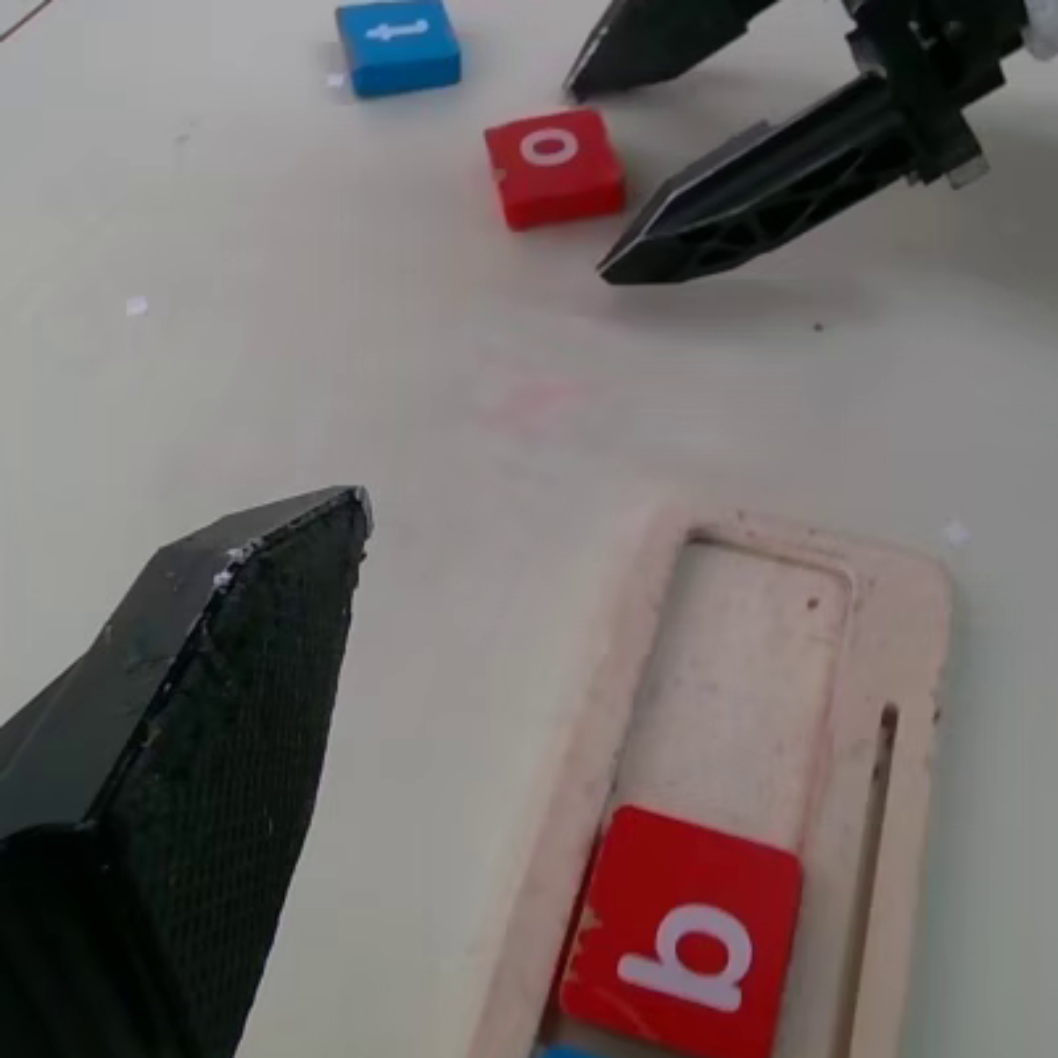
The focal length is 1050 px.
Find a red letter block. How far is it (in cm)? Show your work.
Pixel: (689, 916)
Opposite edges: (584, 908), (783, 967)
Size in pixels = √((783 − 584)² + (967 − 908)²) = 208 px
Actual size ≈ 3.0 cm
Distance = focal length × actual size ÷ size in pixels = 1050 × 3.0 ÷ 208 = 15.1 cm
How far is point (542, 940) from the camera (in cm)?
15.5
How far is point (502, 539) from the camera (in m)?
0.203
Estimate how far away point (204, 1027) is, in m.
0.067
